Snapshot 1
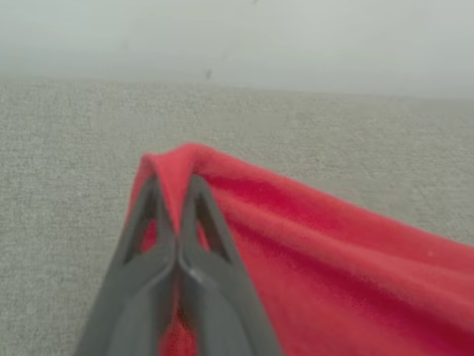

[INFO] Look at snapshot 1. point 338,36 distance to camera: 517 mm
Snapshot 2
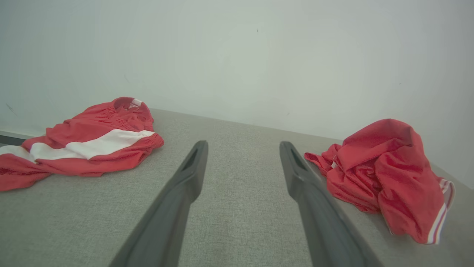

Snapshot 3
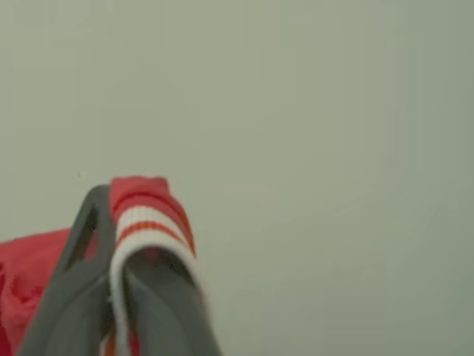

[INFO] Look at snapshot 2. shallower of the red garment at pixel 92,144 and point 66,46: the red garment at pixel 92,144
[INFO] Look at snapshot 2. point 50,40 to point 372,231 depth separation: 290 mm
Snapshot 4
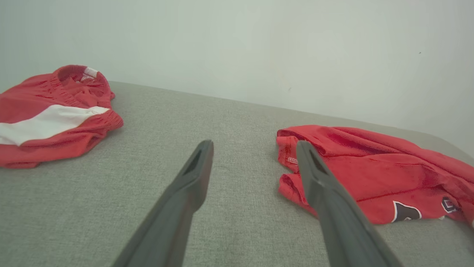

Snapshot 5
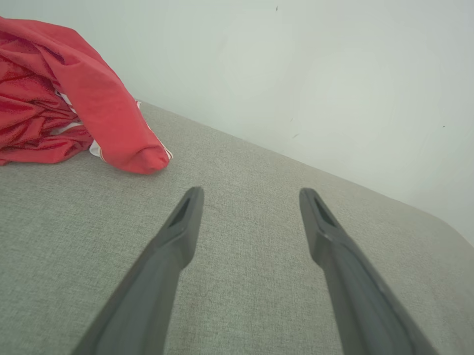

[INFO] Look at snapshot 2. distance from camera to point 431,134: 755 mm
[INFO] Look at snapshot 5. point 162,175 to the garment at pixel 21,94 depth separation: 75 mm
